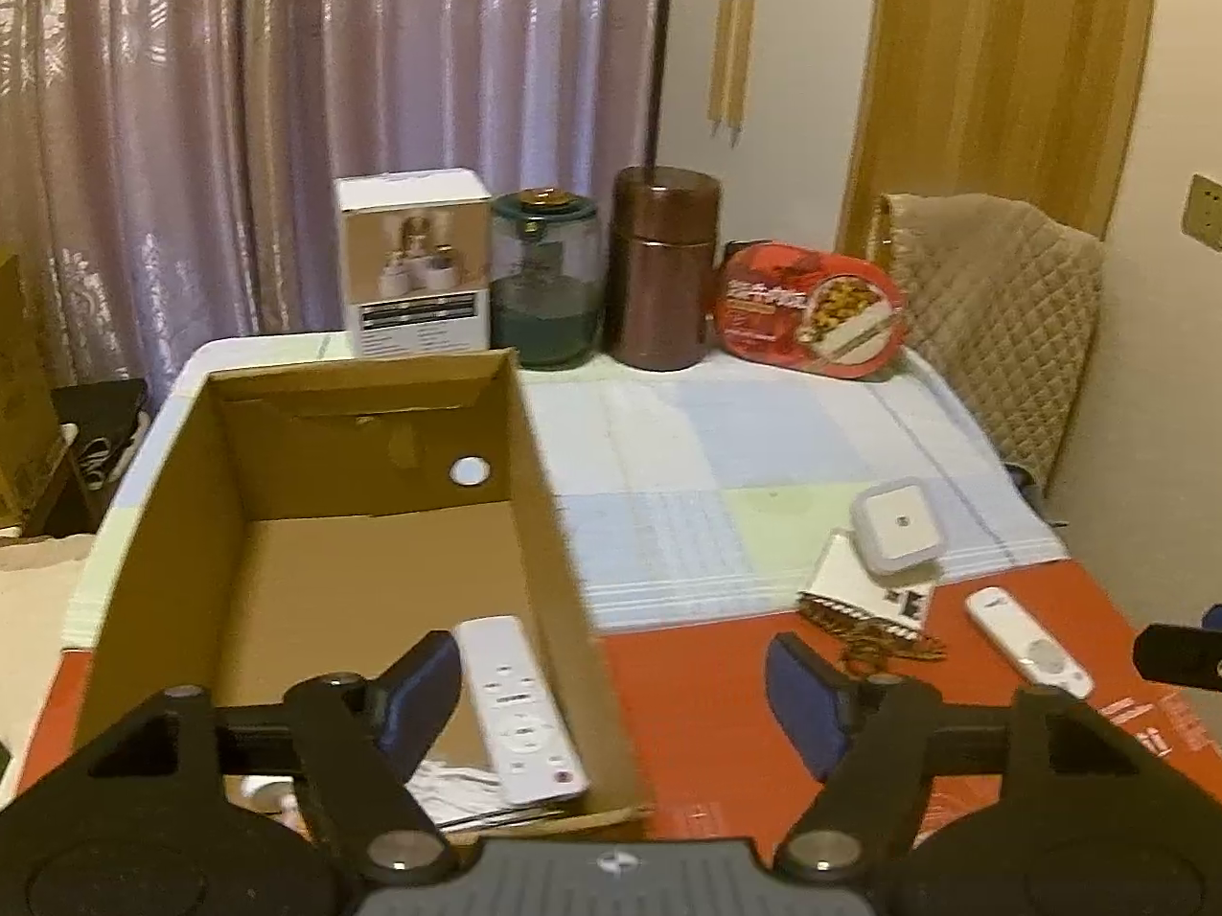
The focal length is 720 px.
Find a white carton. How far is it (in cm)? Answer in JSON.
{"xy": [415, 260], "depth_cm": 59.4}
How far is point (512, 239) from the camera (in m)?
0.63
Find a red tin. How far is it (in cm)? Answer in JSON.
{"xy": [813, 309], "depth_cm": 72.4}
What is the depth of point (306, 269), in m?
1.43
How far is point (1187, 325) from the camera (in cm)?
76.8
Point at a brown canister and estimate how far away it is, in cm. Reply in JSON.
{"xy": [665, 264], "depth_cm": 67.4}
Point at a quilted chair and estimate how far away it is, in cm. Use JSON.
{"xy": [1001, 313], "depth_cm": 84.5}
